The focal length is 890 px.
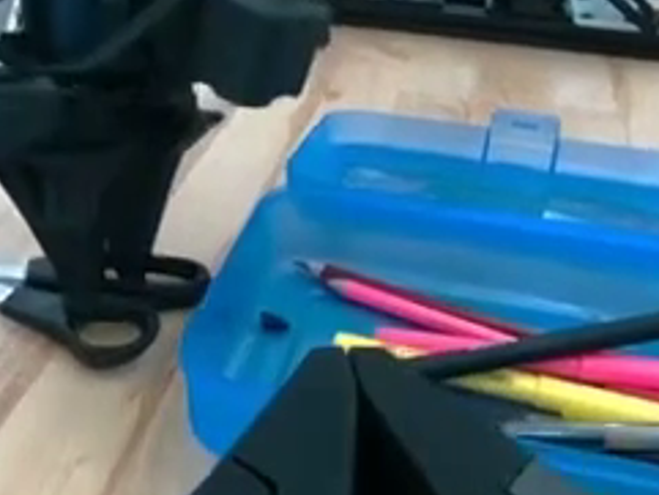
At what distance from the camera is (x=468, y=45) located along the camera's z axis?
2.176 feet

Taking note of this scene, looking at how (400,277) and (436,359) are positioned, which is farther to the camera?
(400,277)

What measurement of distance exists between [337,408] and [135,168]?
24.4cm

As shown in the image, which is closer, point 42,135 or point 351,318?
point 42,135

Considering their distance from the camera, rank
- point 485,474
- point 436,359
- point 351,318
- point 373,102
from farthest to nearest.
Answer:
point 373,102, point 351,318, point 436,359, point 485,474

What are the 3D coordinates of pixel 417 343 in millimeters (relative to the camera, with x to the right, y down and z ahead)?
(32, 35, 335)

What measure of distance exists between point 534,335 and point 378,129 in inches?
7.00

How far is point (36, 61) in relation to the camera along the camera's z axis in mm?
287

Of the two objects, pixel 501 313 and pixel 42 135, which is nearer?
pixel 42 135

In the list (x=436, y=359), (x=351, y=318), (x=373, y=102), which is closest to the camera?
(x=436, y=359)

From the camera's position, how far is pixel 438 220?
1.253 feet

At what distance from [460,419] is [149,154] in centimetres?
25.0

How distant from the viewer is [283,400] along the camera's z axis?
0.287 feet

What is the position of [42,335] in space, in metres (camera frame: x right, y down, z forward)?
(-0.113, 0.034, 0.340)

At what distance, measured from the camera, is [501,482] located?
7.0 cm

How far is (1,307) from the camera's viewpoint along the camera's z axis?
13.75 inches

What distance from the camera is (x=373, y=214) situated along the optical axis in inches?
15.13

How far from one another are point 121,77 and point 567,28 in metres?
0.46

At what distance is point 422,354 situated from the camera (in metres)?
0.33

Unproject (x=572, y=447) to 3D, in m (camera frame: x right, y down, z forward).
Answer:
(0.081, 0.067, 0.305)

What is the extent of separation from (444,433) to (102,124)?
0.24 m

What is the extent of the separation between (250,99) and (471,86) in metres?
0.33

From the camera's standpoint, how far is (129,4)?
0.28 metres
